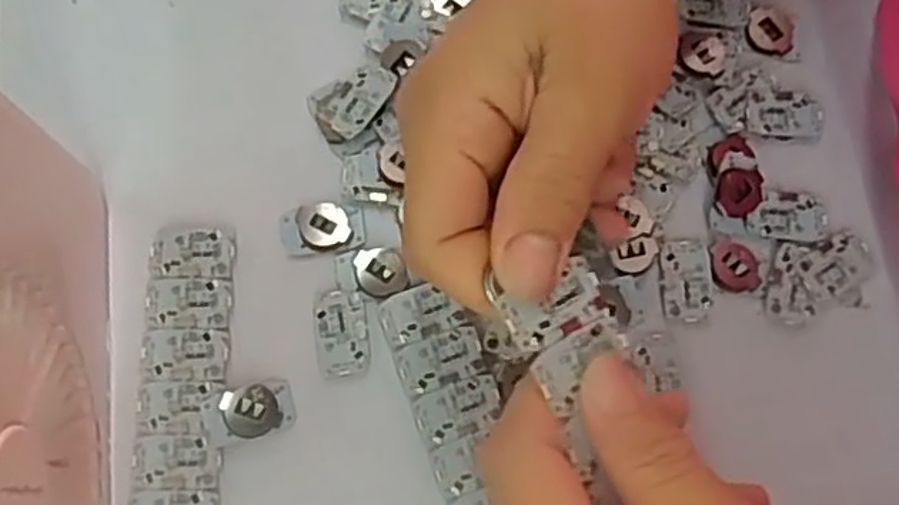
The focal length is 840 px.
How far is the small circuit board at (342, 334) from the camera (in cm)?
29.7
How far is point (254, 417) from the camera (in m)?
0.287
